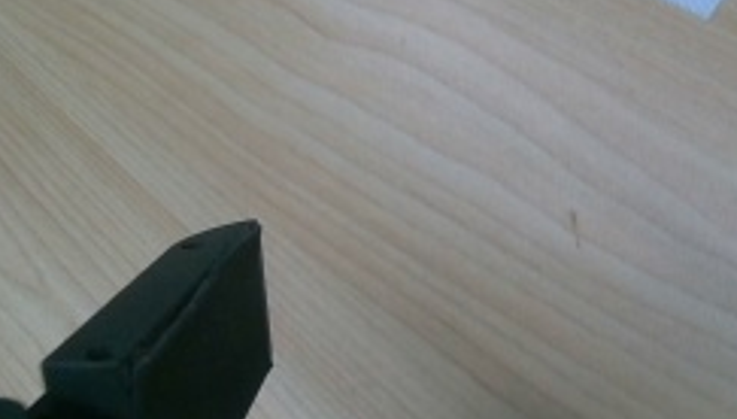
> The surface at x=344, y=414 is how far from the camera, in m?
About 0.161 metres
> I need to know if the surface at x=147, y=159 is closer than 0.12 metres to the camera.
Nope
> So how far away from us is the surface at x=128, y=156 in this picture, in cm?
About 20.5 centimetres
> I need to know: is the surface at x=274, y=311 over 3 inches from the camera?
Yep
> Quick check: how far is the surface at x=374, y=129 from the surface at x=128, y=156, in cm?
About 7.3 centimetres
